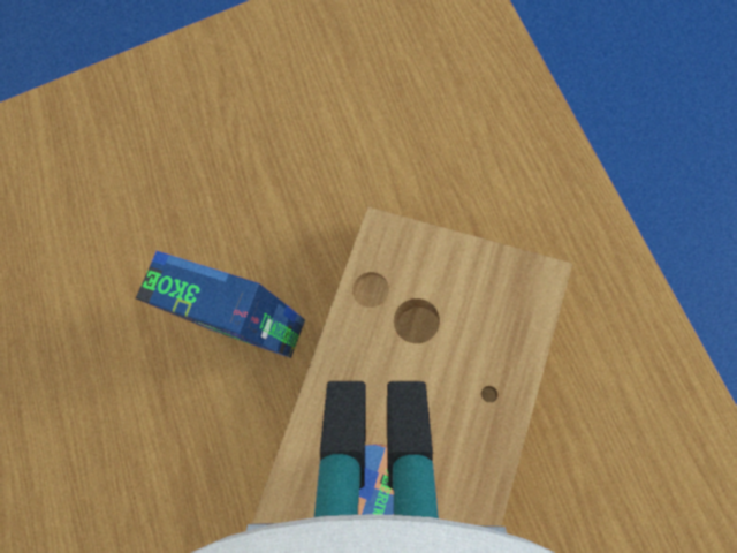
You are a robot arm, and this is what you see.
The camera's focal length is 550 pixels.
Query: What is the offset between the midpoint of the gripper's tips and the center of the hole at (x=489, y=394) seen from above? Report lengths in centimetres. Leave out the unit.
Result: 4.3
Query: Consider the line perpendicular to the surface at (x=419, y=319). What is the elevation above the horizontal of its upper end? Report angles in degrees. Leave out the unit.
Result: 90
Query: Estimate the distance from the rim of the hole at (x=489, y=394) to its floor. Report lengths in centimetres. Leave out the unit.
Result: 1.6
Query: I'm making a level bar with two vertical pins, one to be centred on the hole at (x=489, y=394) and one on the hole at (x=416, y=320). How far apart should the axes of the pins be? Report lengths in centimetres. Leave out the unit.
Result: 5.6
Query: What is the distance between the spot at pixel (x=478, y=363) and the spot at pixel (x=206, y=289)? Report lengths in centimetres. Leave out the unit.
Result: 14.8
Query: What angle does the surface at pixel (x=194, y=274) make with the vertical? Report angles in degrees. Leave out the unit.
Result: 90
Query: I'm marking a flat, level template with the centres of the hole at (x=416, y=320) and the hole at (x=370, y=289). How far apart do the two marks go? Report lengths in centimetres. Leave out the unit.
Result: 3.2
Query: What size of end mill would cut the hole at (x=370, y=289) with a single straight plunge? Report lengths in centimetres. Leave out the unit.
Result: 2.1
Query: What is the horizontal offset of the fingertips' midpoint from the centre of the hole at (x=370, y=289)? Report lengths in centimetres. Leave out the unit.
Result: 7.5
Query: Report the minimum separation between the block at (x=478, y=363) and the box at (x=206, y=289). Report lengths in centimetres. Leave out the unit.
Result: 2.1
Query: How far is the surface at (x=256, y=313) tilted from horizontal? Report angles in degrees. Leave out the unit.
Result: 90
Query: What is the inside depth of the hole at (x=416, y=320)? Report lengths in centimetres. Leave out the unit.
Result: 2.5
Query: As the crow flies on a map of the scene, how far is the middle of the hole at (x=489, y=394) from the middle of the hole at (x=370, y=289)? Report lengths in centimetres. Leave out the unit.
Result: 8.8
